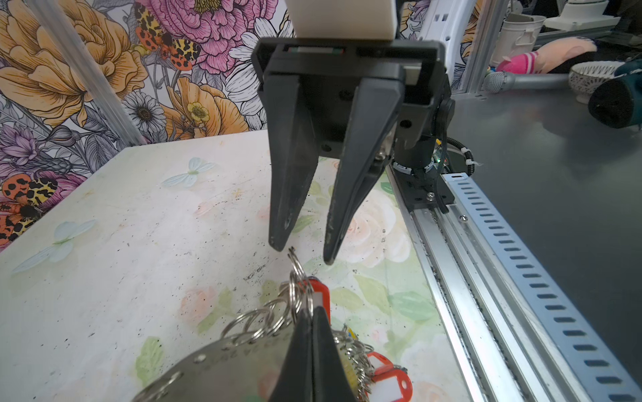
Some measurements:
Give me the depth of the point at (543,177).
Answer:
35.6 centimeters
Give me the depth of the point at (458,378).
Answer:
19.9 centimeters
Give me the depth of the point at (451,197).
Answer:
34.1 centimeters
